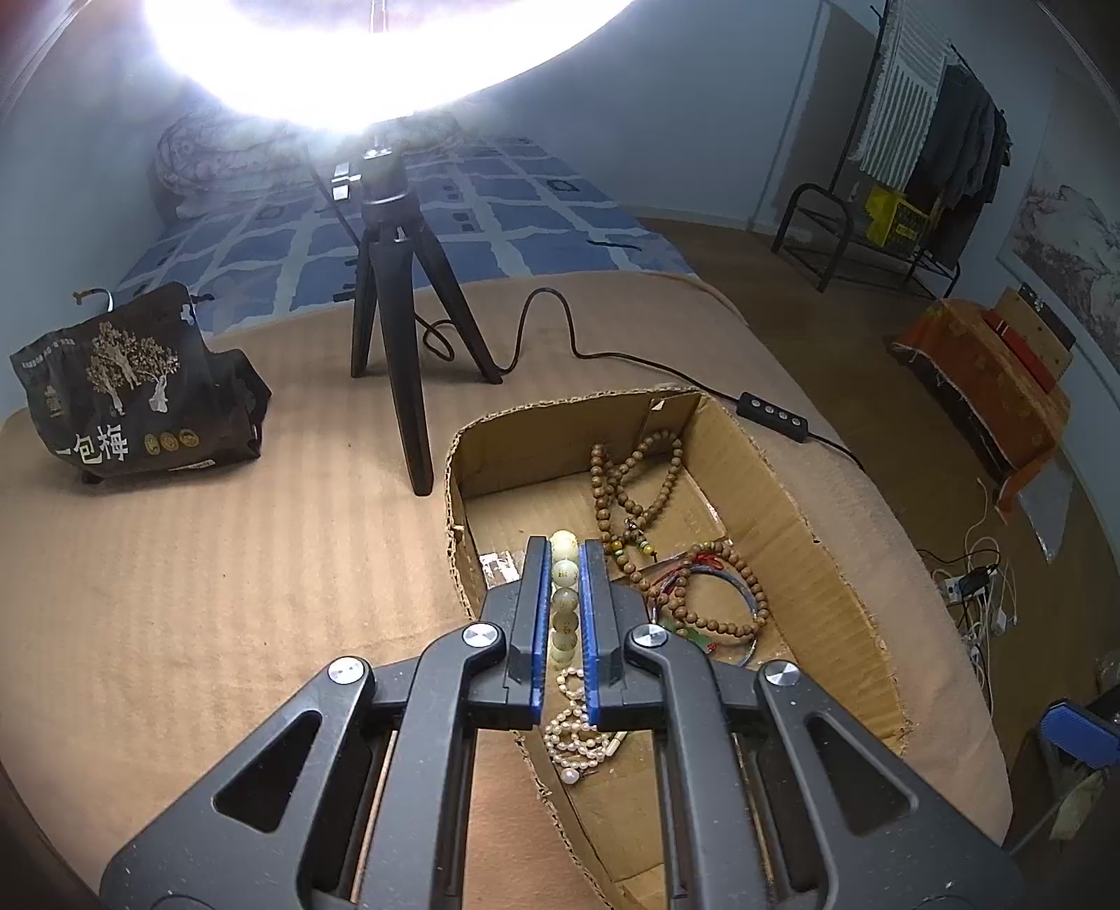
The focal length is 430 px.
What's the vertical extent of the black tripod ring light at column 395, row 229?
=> 18.2 centimetres
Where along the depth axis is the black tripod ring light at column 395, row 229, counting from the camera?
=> 19.6 centimetres
